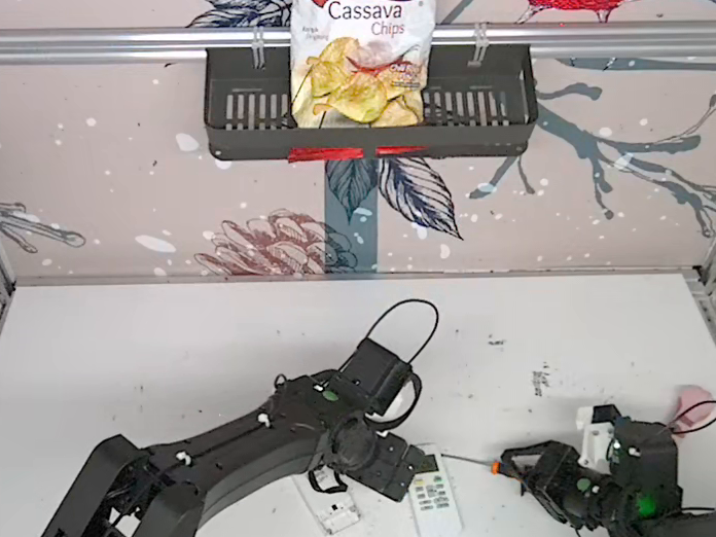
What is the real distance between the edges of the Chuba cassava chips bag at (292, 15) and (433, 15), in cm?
16.3
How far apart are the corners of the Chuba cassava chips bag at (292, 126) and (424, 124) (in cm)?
16.1
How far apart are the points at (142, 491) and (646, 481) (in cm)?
51.3
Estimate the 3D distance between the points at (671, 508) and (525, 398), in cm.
33.0
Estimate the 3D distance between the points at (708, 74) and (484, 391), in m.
0.525
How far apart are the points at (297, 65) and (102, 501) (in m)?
0.585
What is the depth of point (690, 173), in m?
1.130
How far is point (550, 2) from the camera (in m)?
0.950
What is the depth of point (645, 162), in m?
1.120
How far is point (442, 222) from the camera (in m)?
1.215
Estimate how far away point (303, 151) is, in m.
0.915
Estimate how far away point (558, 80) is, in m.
1.024
